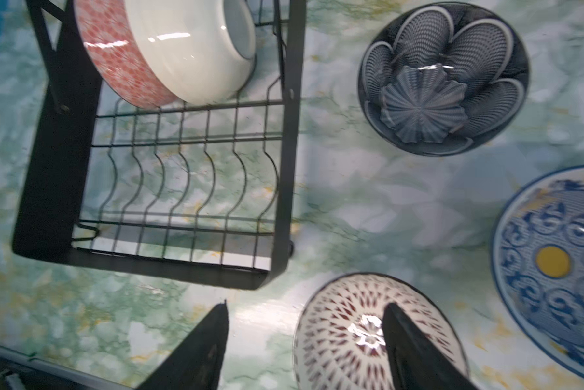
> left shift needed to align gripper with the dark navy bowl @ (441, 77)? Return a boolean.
False
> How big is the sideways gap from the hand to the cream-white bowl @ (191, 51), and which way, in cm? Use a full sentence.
The side-to-side move that centers the gripper on the cream-white bowl @ (191, 51) is 9cm left.
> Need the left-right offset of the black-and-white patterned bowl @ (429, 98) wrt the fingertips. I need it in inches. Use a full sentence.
The lateral shift required before the jaws line up with the black-and-white patterned bowl @ (429, 98) is 5in right.
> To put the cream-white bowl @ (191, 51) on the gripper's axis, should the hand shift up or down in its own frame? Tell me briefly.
It's up.
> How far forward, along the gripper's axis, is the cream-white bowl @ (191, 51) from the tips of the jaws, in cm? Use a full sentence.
Projected onto the approach axis, the distance from the fingertips to the cream-white bowl @ (191, 51) comes to 14cm.
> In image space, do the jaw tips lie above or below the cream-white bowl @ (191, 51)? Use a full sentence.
The jaw tips appear below the cream-white bowl @ (191, 51) in the 2D image.
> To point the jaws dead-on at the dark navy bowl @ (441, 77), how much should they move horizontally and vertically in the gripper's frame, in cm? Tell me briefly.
You'd move 12cm right and 9cm up.
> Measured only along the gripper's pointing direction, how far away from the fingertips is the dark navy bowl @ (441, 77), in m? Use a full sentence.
The along-axis distance from the fingertips to the dark navy bowl @ (441, 77) works out to 0.15m.
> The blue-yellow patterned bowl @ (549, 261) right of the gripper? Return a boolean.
True
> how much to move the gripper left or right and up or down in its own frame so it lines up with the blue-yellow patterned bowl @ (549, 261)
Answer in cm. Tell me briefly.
The gripper should go 20cm right and 4cm down.
